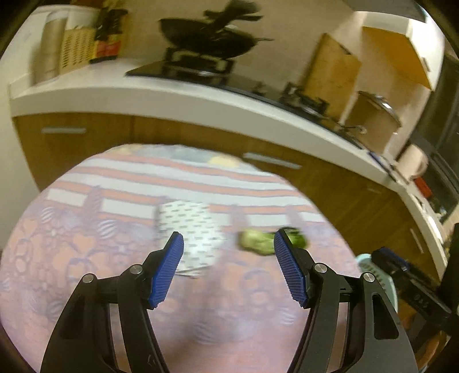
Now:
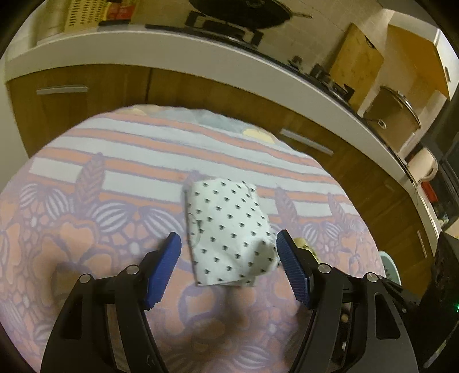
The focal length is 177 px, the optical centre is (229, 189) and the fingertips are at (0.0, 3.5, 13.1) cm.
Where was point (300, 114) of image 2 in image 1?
[259, 139]
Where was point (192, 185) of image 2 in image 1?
[159, 206]
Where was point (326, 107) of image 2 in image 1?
[286, 130]
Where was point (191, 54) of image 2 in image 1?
[161, 102]
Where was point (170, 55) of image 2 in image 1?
[145, 104]
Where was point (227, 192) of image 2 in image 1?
[186, 210]
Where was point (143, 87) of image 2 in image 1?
[127, 128]
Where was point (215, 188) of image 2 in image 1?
[177, 207]
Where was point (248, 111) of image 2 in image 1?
[214, 142]
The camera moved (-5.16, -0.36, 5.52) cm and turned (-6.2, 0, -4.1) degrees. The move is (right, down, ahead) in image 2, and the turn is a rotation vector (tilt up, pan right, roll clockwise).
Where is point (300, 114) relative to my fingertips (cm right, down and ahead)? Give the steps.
Match in image 1: (259, 139)
Lens distortion: too large to triangulate
Depth ≈ 25.5 cm
Right of the camera ≈ 11.7 cm
Down from the camera ≈ -12.5 cm
From the fingertips = (right, down, depth) - fingertips = (11.7, -12.5, 25.5) - (0.0, 3.5, 13.1) = (11.7, -16.0, 12.4) cm
Would closing now pinch that exact spot? no
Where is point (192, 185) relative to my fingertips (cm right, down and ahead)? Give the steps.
Match in image 1: (159, 206)
Lens distortion: too large to triangulate
Depth ≈ 14.7 cm
Right of the camera = (x - centre x) * depth / focal length = (192 - 229) * 14.7 / 177 = -3.1 cm
Down from the camera = (y - centre y) * depth / focal length = (185 - 189) * 14.7 / 177 = -0.3 cm
From the fingertips = (right, down, depth) - fingertips = (-3.1, -0.3, 14.7) - (0.0, 3.5, 13.1) = (-3.1, -3.8, 1.6) cm
Would closing now pinch that exact spot? no
